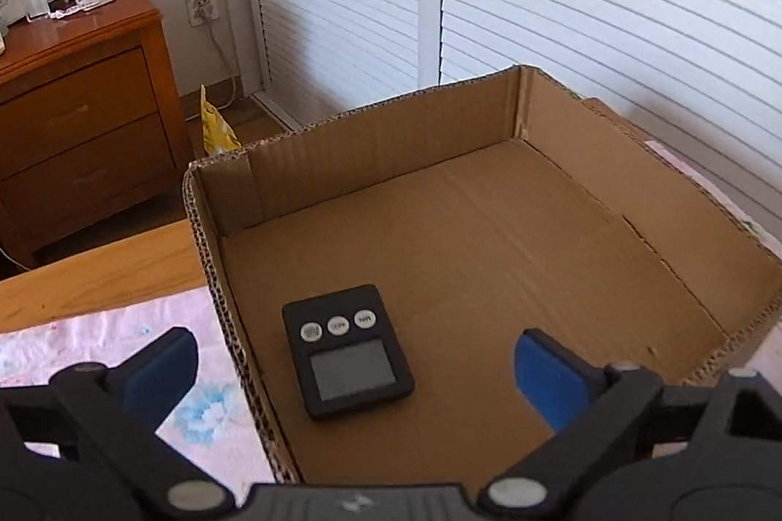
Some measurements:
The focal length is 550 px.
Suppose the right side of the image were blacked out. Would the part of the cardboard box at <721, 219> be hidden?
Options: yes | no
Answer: yes
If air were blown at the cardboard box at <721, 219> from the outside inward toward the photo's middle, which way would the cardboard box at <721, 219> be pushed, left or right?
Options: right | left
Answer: left
